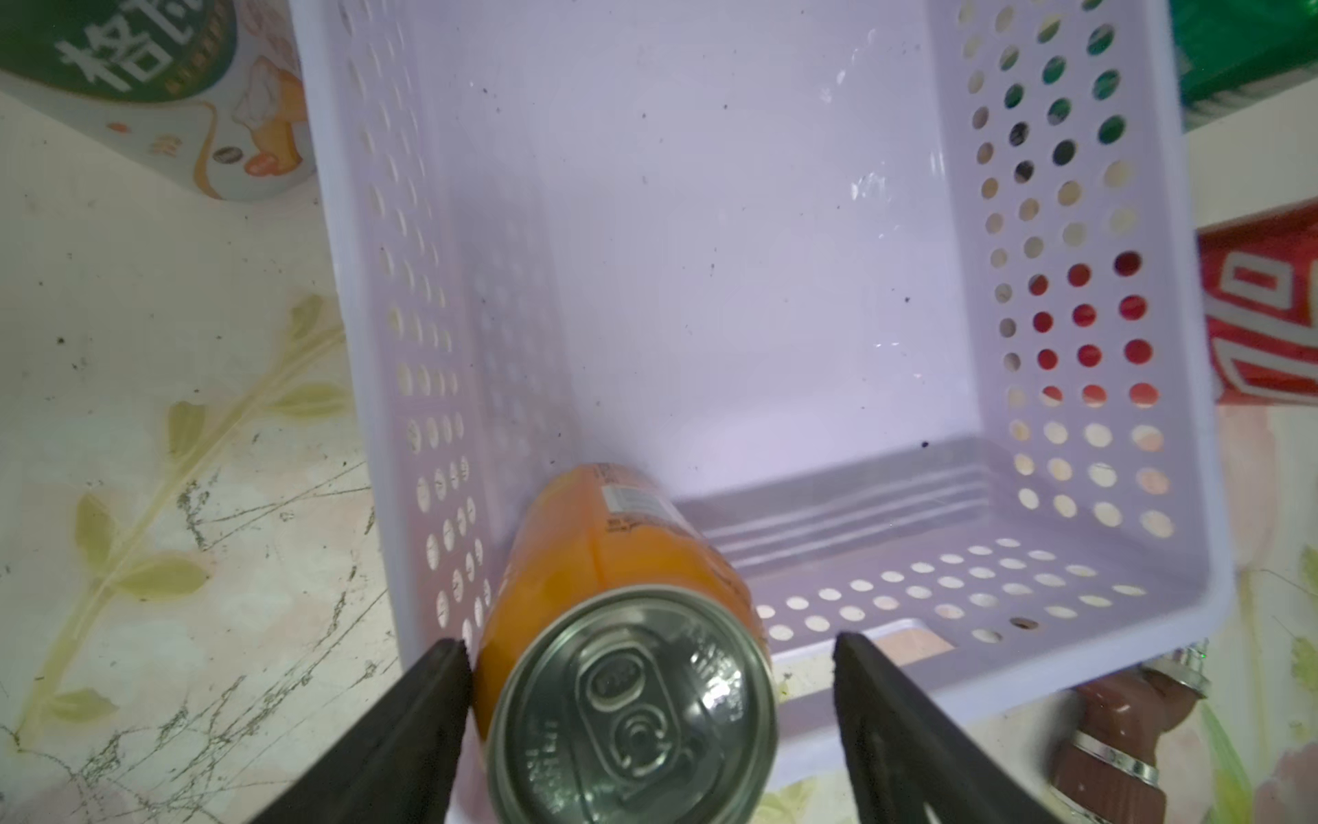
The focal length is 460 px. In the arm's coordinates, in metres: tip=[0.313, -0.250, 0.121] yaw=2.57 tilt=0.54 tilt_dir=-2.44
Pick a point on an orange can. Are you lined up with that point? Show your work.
Orange can: at (625, 684)
Going straight down, the gripper lands at: (651, 663)
Offset right in the picture ≈ -0.007 m
Offset up in the picture ≈ 0.002 m
Picture right, in the arm's axes = (cos(yaw), sin(yaw)) = (cos(2.57), sin(2.57)) = (-0.841, 0.541)
Picture up, in the arm's axes = (-sin(yaw), cos(yaw)) = (-0.541, -0.841)
Move = offset right · picture right + offset up · picture up = -0.007 · (-0.841, 0.541) + 0.002 · (-0.541, -0.841) = (0.005, -0.005) m
New position = tip + move = (0.313, -0.250) + (0.005, -0.005) = (0.318, -0.255) m
Distance to move = √(0.005² + (-0.005)²) = 0.007 m
Lined up (within 0.02 m)? 0.007 < 0.02, so yes
